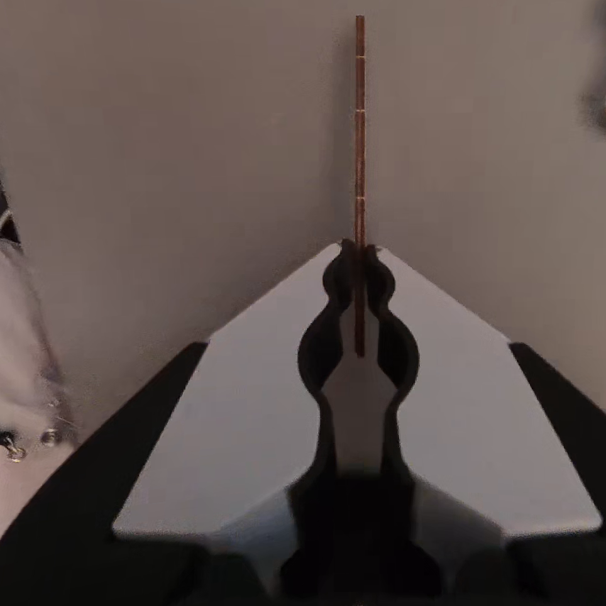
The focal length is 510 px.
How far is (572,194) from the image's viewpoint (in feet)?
0.442

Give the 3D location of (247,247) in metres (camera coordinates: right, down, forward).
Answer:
(-0.018, -0.020, 0.184)

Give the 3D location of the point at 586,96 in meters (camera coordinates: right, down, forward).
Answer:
(0.081, -0.059, 0.133)

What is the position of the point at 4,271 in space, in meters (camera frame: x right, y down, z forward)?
(-0.151, -0.018, 0.283)

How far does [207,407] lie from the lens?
0.085 metres

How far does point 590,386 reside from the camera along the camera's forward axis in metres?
0.134

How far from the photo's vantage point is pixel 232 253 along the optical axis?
7.35 inches

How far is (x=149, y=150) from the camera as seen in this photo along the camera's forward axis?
20.3cm

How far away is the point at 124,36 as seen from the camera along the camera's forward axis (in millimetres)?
209

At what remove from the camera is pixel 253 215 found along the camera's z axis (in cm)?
18.2

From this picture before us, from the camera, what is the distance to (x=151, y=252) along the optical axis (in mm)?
203

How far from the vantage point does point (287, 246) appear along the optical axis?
17.6cm
